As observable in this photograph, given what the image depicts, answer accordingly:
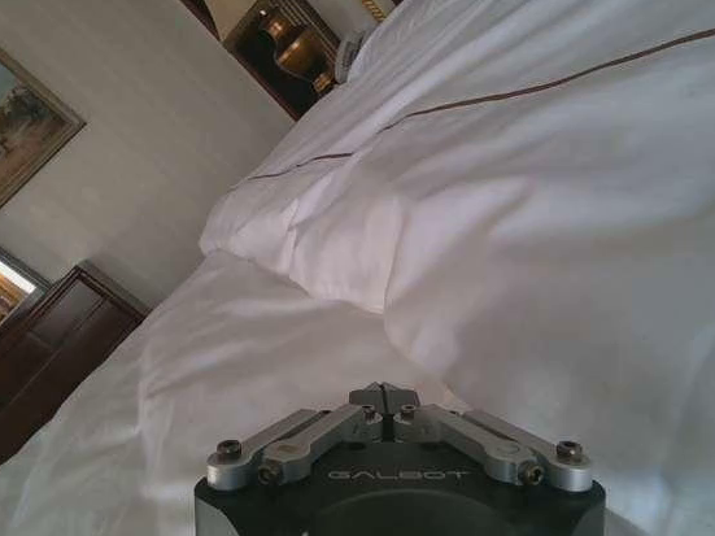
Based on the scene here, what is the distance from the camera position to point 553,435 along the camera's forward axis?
169 millimetres

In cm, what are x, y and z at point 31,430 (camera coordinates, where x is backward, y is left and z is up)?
(-254.8, 166.2, -82.9)

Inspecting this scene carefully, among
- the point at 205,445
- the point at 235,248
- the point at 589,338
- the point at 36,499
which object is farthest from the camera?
the point at 235,248

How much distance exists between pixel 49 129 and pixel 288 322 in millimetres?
3022

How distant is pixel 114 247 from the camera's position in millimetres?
3070

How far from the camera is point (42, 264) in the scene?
115.13 inches

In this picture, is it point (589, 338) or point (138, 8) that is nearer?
point (589, 338)

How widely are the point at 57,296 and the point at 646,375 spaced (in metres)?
2.903

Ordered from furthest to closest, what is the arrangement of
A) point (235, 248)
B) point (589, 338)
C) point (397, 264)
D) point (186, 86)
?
point (186, 86)
point (235, 248)
point (397, 264)
point (589, 338)

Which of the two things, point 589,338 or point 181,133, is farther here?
point 181,133

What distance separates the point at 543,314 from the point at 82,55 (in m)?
3.440

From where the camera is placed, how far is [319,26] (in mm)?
2290

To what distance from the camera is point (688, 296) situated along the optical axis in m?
0.146

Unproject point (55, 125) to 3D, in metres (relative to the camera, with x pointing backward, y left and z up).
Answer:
(-2.902, 1.727, 0.816)

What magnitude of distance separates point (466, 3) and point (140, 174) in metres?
2.891

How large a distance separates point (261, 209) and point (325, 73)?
62.49 inches

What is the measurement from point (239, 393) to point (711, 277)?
0.419 metres

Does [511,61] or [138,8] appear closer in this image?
[511,61]

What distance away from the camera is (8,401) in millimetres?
2503

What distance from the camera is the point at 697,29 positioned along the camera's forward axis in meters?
0.211

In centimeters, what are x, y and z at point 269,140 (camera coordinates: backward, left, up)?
(-338.9, 58.3, 84.1)

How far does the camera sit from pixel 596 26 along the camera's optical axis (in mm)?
287

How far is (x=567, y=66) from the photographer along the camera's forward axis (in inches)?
11.04
